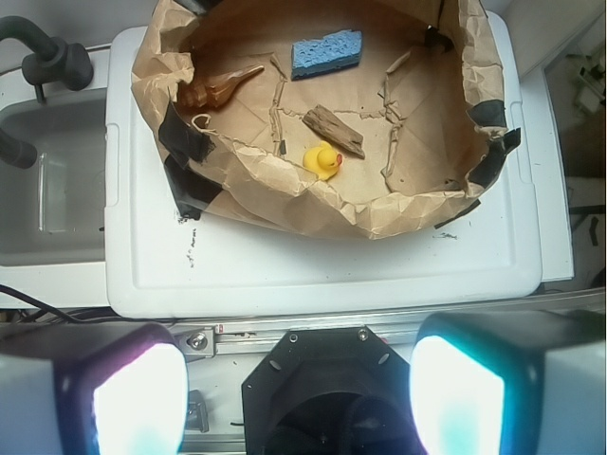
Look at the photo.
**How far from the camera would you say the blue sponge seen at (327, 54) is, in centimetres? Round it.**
28

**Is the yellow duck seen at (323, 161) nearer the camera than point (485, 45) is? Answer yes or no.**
no

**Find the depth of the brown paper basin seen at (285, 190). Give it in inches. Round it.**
7

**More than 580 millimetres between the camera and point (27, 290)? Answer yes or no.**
no

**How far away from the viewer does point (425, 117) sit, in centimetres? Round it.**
29

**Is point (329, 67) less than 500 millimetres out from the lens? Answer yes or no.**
yes

